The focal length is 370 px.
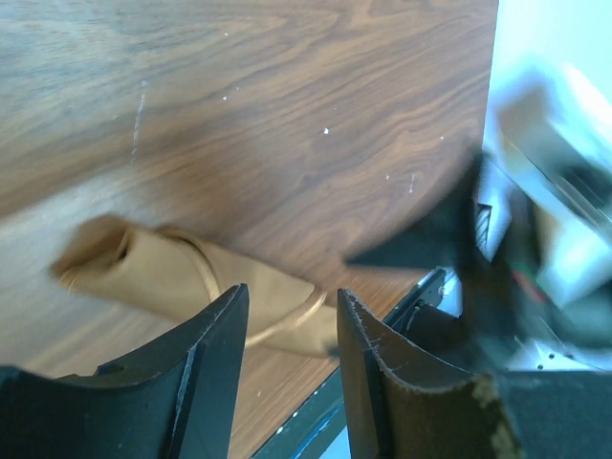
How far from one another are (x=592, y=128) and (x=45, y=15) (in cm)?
21.7

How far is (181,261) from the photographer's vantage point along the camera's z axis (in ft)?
0.723

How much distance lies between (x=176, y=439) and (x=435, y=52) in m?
0.454

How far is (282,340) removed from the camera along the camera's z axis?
12.28 inches

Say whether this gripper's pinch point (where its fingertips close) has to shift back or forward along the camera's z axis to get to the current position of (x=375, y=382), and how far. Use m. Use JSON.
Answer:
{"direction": "back", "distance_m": 0.081}

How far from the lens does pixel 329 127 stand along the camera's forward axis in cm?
32.2

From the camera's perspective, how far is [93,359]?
22.5cm

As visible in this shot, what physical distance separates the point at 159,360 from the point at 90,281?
143mm

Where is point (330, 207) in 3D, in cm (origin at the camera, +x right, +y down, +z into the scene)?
(1.7, -2.3, 35.5)

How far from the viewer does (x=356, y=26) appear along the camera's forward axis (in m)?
0.311

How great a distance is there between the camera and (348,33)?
30.7 centimetres

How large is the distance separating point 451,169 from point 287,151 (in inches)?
13.17

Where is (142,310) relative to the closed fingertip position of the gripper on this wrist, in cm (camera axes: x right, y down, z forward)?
(-9.1, 2.1, 6.9)

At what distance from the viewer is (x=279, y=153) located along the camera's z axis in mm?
289

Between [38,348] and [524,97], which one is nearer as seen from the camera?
[524,97]

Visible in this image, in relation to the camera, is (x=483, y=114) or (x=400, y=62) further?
(x=483, y=114)

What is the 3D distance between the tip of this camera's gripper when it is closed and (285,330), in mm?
168

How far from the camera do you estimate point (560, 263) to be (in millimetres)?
158

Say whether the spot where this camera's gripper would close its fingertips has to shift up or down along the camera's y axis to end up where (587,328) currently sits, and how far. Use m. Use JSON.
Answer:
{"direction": "down", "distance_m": 0.019}

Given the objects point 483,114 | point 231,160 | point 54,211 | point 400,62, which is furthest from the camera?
point 483,114

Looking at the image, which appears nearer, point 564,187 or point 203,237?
point 564,187

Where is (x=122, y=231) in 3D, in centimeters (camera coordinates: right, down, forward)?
(-11.1, 0.0, 21.6)

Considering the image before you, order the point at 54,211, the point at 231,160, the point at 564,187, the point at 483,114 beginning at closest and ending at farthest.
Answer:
the point at 564,187 → the point at 54,211 → the point at 231,160 → the point at 483,114

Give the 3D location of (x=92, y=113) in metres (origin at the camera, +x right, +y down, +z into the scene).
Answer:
(-0.112, -0.061, 0.188)

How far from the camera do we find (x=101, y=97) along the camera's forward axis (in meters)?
0.189

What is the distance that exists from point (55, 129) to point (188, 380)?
165mm

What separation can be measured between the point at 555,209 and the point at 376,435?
0.328 ft
